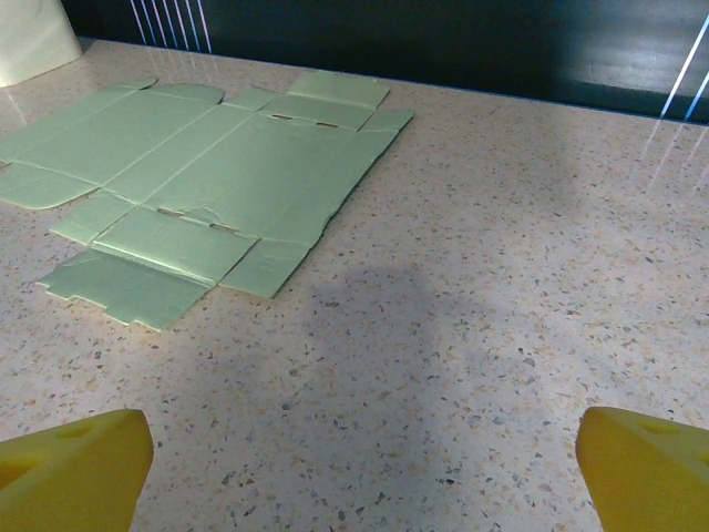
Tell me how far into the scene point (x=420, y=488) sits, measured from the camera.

About 16.6 centimetres.

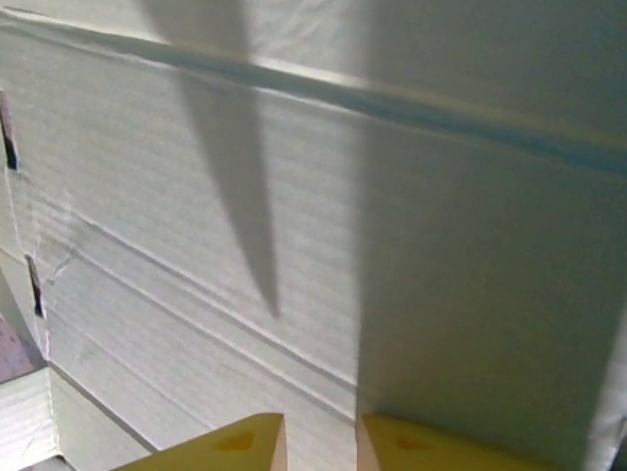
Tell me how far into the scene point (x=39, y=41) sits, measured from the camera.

About 11.4 centimetres.

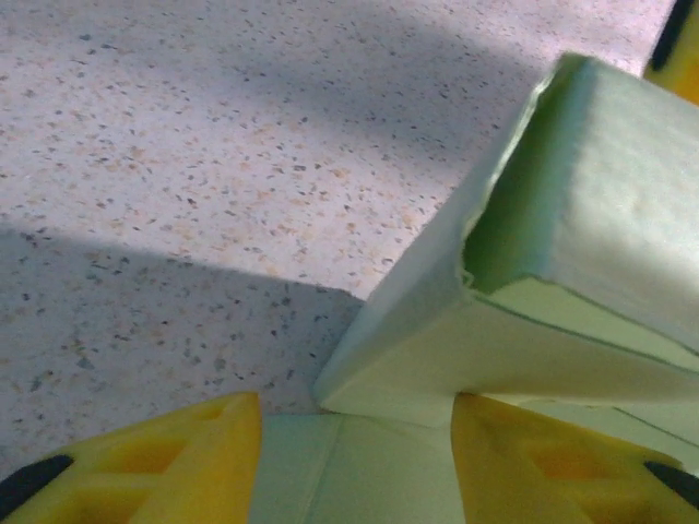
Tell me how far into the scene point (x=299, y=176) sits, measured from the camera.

About 16.9 centimetres.

